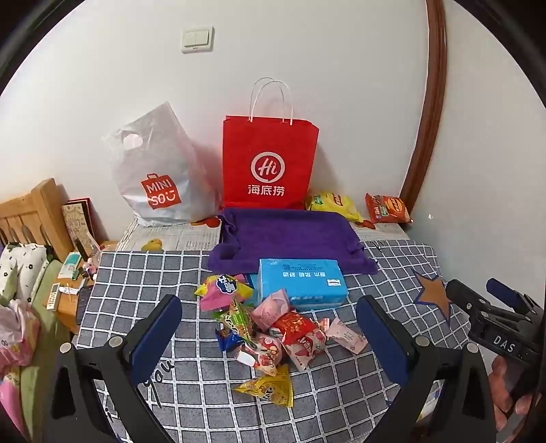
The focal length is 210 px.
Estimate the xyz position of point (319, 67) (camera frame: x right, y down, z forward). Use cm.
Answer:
(14.3, -48.4, 44.1)

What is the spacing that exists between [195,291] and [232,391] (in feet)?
0.65

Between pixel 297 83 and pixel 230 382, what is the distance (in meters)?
0.69

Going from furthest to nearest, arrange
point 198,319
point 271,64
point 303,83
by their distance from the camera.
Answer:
point 303,83 > point 271,64 > point 198,319

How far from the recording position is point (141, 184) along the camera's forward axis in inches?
17.35

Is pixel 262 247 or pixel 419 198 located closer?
pixel 262 247

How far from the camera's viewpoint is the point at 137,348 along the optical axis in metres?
0.06

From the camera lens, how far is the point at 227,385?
0.799ft

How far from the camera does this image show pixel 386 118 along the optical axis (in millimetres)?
545

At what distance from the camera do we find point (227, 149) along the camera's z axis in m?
0.46

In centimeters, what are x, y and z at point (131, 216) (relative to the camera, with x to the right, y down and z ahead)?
(-51.7, -7.6, 66.7)

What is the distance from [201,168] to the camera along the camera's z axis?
19.74 inches

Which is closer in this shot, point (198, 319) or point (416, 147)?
point (198, 319)

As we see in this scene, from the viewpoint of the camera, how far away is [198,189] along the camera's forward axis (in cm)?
49.3

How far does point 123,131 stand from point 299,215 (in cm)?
49.8

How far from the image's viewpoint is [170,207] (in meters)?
0.49

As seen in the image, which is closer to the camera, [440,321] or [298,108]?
[440,321]

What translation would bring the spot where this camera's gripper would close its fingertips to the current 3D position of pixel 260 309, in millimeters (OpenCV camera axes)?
(-13, 76, 174)

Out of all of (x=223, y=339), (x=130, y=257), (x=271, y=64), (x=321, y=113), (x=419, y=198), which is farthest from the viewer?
(x=419, y=198)

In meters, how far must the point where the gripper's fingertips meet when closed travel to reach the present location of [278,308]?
0.20

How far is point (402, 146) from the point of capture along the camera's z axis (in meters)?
0.61

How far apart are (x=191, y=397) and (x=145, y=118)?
1.612ft

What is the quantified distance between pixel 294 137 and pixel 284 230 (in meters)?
0.24

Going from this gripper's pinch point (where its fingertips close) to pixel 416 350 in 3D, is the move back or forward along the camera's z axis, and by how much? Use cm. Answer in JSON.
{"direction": "back", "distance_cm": 7.4}

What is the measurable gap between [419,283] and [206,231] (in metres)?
0.57

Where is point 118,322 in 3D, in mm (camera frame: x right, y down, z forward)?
(-275, 157, 287)

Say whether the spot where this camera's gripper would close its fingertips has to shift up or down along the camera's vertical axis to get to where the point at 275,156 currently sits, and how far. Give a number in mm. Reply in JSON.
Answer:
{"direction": "up", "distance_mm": 229}
